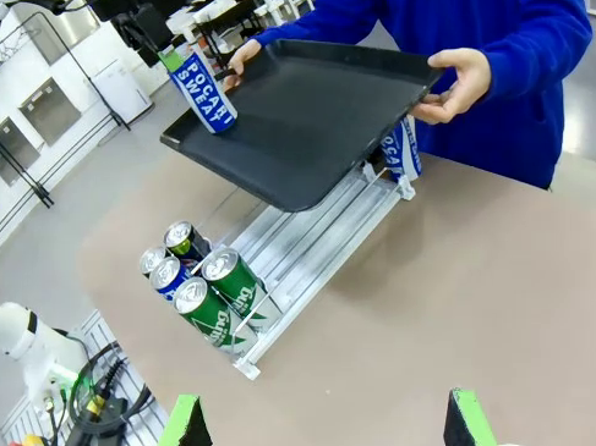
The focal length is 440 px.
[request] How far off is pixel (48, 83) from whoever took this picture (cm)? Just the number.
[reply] 362.3
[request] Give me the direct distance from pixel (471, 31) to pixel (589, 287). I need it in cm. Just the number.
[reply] 43.4
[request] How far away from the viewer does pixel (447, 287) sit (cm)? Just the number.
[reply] 54.7
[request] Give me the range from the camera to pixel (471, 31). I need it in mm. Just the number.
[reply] 632
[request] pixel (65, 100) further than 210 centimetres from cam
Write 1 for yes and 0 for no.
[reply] 1
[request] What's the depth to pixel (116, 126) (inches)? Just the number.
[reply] 165.1
